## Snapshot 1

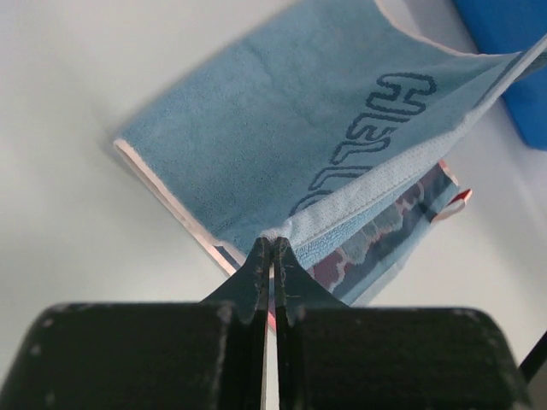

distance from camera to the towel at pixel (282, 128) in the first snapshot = 29 cm
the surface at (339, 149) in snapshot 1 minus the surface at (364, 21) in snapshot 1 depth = -5 cm
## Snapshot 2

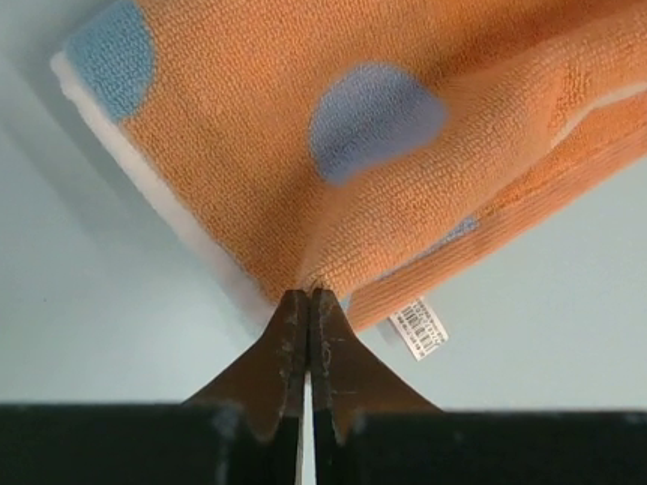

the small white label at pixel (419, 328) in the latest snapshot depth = 22 cm
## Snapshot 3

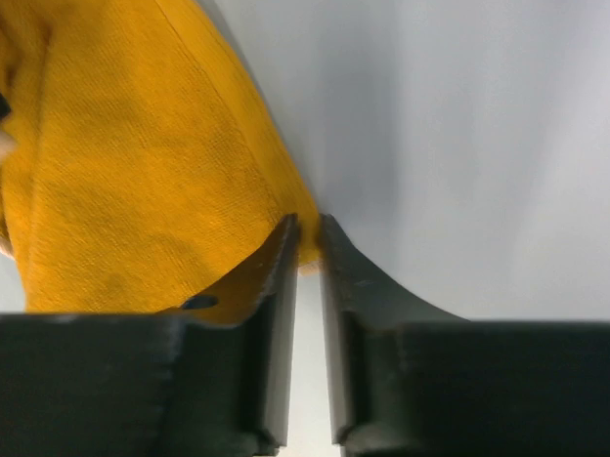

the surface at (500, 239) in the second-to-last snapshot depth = 19 cm
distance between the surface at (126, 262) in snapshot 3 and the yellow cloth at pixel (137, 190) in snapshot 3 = 3 cm
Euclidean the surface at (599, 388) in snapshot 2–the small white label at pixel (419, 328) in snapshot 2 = 11 cm
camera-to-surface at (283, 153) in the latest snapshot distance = 15 cm
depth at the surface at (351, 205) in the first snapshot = 17 cm
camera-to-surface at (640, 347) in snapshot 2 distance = 27 cm
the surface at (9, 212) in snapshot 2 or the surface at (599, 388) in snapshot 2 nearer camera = the surface at (9, 212) in snapshot 2
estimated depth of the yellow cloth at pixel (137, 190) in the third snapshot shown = 16 cm
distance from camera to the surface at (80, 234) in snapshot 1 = 24 cm
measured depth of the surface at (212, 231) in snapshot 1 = 26 cm
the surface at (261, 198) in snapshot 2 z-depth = 17 cm
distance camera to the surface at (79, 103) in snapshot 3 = 15 cm
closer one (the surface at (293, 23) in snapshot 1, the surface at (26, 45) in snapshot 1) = the surface at (26, 45) in snapshot 1
